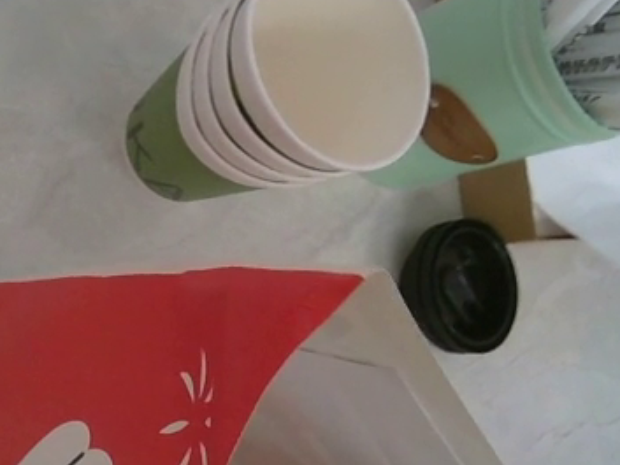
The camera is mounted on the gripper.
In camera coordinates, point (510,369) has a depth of 21.3 inches.
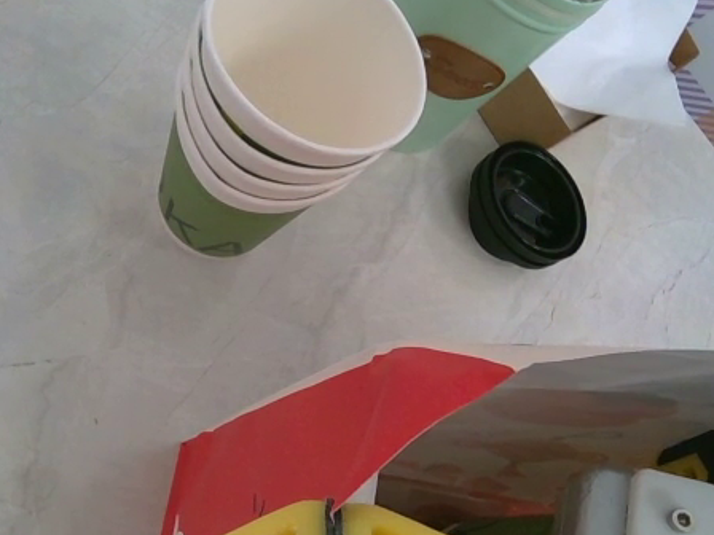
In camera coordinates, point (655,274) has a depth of 20.9 inches.
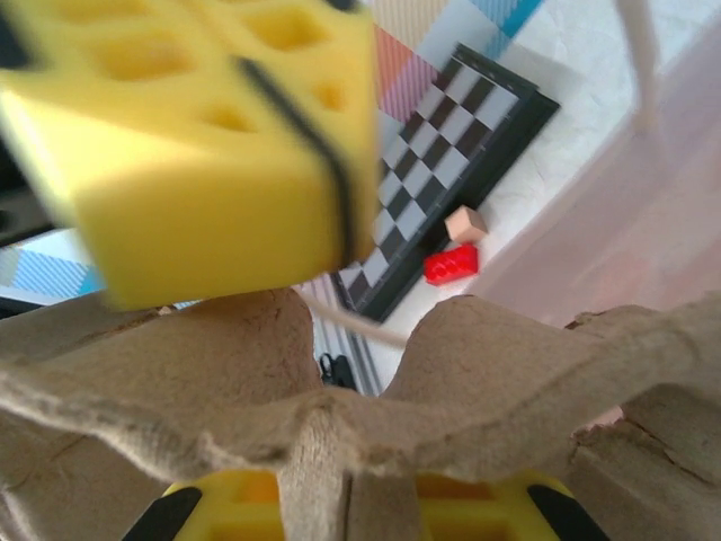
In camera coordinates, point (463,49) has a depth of 21.9 inches.
